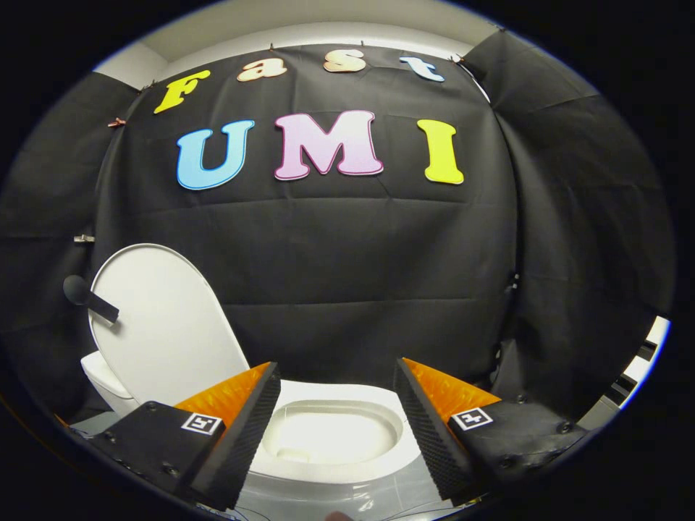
1. Of the two, the open bowl at x=331, y=435 and the cloth at x=373, y=276, which is closest to the camera?
[1] the open bowl
[2] the cloth
[1] the open bowl
2. Need depth of the spot at x=276, y=236 from the camera.
[1] 331 millimetres
[2] 727 millimetres
[3] 1595 millimetres
[2] 727 millimetres
3. How far is the spot at x=409, y=98 to the cloth at x=373, y=276?
[1] 833 millimetres
[2] 1564 millimetres
[1] 833 millimetres
4. What's the range from the camera to the spot at x=456, y=140?
[1] 742 millimetres
[2] 2188 millimetres
[3] 1064 millimetres
[4] 1526 millimetres
[1] 742 millimetres
5. Depth reading at the spot at x=266, y=232?
[1] 139 millimetres
[2] 417 millimetres
[3] 240 millimetres
[4] 723 millimetres
[4] 723 millimetres
6. Can you tell how far the spot at x=408, y=139 is from the camera?
[1] 415 millimetres
[2] 2270 millimetres
[3] 1289 millimetres
[4] 731 millimetres
[4] 731 millimetres
7. What's the as-the-crow-flies distance from the spot at x=331, y=126 to the open bowl at x=331, y=435?
[1] 2022 millimetres
[2] 574 millimetres
[3] 1077 millimetres
[3] 1077 millimetres
